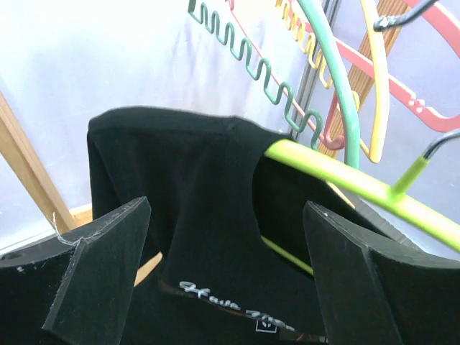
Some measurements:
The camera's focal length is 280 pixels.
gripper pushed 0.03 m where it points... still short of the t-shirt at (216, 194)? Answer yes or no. No.
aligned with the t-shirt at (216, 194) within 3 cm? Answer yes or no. Yes.
